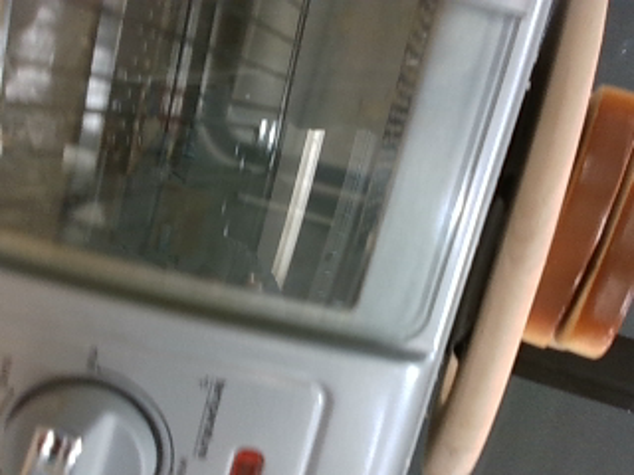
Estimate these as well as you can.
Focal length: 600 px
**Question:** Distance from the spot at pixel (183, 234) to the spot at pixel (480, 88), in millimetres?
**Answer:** Straight line: 79 mm.

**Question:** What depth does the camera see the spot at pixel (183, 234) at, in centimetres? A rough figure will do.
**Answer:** Depth: 15 cm.

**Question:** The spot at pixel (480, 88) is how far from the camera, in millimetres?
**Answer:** Maybe 135 mm.

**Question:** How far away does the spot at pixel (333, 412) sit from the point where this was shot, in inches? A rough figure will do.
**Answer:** Looks like 6 in.

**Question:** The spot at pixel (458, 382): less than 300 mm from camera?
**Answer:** Yes

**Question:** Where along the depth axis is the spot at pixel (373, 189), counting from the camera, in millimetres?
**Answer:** It's about 141 mm away.

